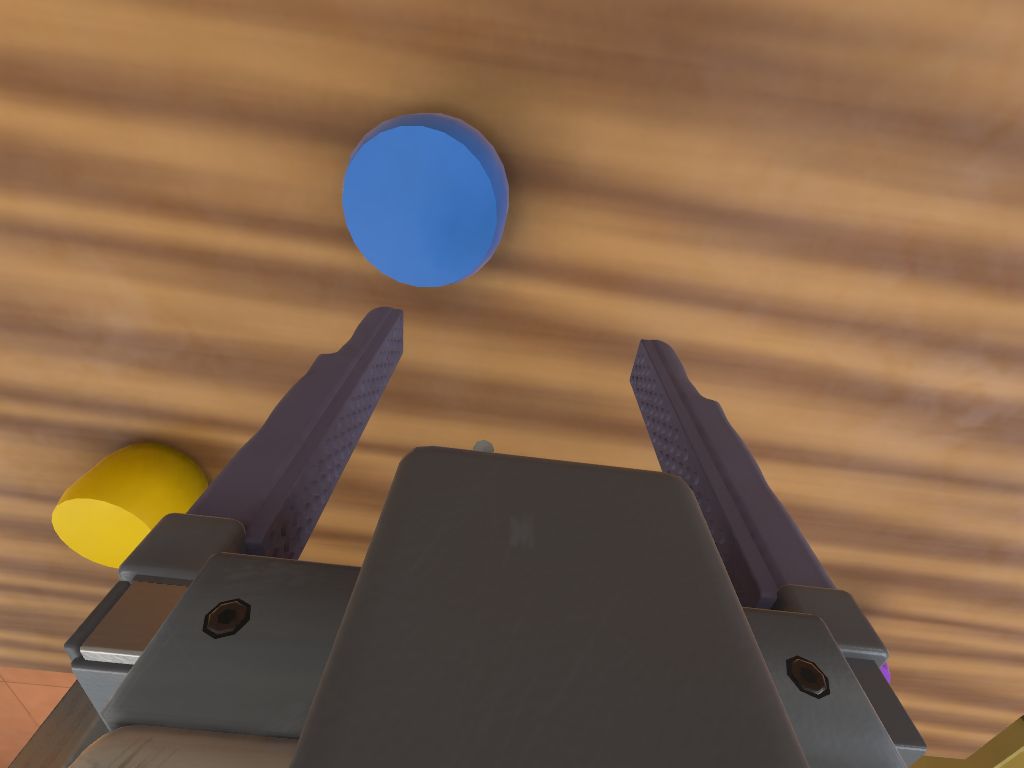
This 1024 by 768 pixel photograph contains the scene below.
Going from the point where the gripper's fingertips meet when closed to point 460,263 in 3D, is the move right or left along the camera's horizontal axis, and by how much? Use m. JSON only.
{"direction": "left", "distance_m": 0.024}

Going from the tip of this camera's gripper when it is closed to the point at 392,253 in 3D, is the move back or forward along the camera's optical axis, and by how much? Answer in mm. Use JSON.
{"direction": "forward", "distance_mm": 31}

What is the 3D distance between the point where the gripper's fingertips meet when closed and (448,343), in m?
0.117

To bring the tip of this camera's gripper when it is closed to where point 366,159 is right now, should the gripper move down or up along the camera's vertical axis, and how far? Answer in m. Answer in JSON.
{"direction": "up", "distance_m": 0.071}

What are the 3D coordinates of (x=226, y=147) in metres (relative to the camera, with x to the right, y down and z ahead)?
(-0.136, -0.113, 0.229)

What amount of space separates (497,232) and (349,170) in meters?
0.061

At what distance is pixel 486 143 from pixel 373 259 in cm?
6.8

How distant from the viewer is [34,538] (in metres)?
0.374

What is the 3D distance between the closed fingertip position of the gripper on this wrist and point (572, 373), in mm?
122

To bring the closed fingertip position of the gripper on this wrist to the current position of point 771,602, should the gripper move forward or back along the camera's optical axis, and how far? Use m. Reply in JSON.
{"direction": "back", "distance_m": 0.088}

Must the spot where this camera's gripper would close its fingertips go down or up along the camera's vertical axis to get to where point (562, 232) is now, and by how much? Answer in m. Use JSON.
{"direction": "up", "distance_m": 0.063}

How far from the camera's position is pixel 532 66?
0.685 feet

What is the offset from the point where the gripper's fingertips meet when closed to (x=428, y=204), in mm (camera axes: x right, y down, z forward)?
(-36, -57, 20)

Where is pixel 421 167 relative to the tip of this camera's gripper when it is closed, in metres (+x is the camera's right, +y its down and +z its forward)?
(-0.037, -0.069, 0.014)

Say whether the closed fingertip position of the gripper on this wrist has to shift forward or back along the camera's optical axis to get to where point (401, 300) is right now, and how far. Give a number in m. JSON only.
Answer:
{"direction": "forward", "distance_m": 0.097}

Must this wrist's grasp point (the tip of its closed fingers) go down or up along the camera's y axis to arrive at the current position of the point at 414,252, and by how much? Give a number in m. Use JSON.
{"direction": "up", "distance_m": 0.041}

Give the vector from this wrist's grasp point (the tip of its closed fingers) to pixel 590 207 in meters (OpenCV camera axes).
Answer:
(0.036, -0.074, 0.069)

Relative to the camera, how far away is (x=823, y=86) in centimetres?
20.9

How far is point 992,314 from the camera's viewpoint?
0.259m

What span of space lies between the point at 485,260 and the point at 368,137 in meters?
0.063
